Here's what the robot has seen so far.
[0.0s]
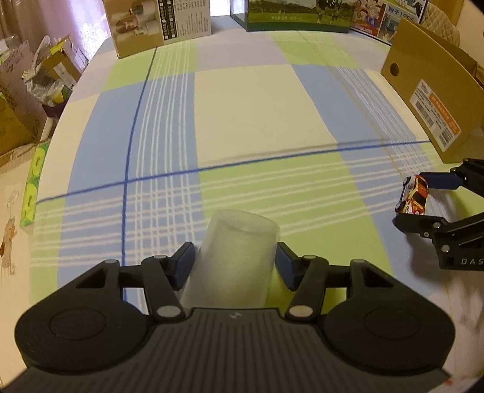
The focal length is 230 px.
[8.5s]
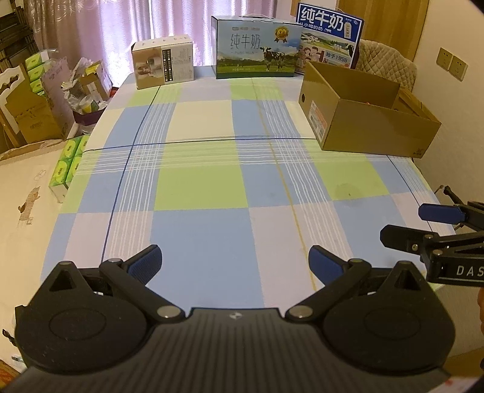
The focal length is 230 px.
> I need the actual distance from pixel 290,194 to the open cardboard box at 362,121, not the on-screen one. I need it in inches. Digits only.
8.6
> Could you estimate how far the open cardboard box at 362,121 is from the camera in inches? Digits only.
15.2
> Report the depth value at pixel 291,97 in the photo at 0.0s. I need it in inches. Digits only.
10.1
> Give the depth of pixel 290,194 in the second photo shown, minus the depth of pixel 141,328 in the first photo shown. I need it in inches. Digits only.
12.6
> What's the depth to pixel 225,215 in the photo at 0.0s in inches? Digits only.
5.9
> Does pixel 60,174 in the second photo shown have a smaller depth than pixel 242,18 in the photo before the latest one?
no
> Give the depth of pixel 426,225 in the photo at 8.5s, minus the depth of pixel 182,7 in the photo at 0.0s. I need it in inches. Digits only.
1.9
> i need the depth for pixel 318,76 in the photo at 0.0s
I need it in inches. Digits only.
11.2
